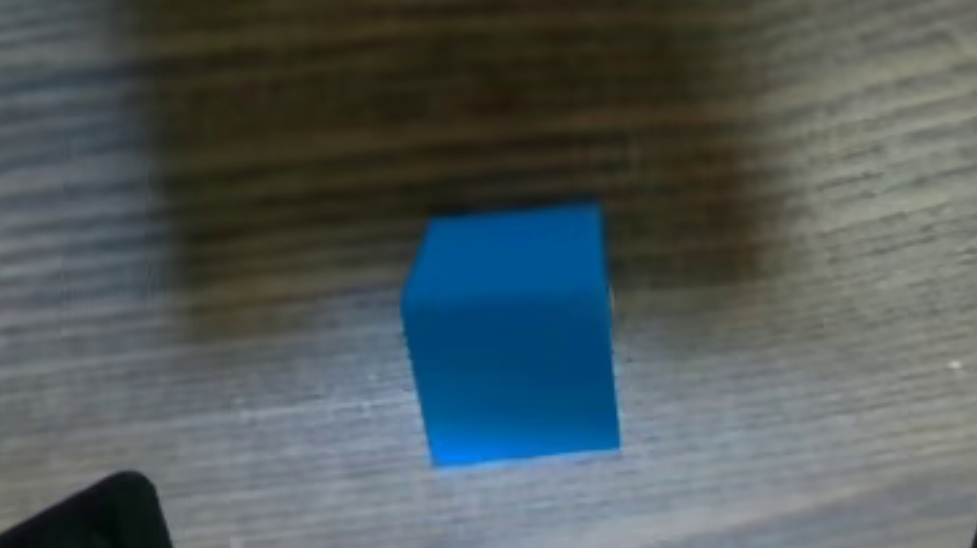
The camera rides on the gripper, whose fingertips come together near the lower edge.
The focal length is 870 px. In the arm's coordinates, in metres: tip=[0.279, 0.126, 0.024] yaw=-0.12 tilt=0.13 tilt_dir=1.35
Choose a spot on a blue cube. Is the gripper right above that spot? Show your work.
Blue cube: pixel (512, 340)
Where the gripper would land: (568, 452)
Gap right in the picture ≈ -0.007 m
Gap up in the picture ≈ 0.016 m
Picture right, in the arm's axes = (cos(yaw), sin(yaw)) = (cos(-0.12), sin(-0.12)) = (0.993, -0.120)
Picture up, in the arm's axes = (-sin(yaw), cos(yaw)) = (0.120, 0.993)
Move = gap right * picture right + gap up * picture up = -0.007 * (0.993, -0.120) + 0.016 * (0.120, 0.993) = (-0.005, 0.017) m
Goal = tip + move = (0.279, 0.126) + (-0.005, 0.017) = (0.274, 0.143) m
Length of the move = sqrt((-0.005)^2 + 0.017^2) = 0.018 m
Lined up (within 0.02 m)? 0.018 < 0.02, so yes
